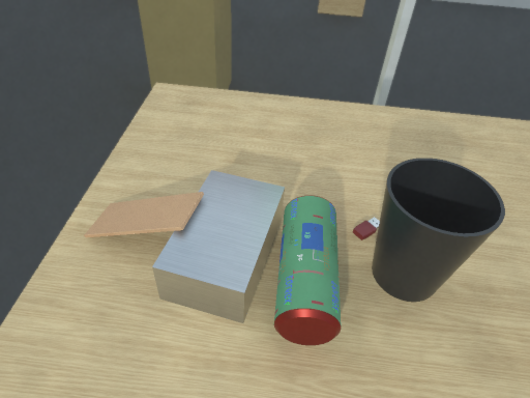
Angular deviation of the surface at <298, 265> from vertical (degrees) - 65 degrees
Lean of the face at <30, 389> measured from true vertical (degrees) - 90 degrees
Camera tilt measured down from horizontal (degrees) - 44 degrees
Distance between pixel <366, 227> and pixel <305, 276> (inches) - 5.2 inches
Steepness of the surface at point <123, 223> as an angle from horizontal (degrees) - 25 degrees
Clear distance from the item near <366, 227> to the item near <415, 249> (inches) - 0.8 inches
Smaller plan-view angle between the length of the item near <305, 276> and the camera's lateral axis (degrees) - 84 degrees
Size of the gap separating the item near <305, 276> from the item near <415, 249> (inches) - 1.4 inches
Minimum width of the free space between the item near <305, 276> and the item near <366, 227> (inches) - 1.1 inches
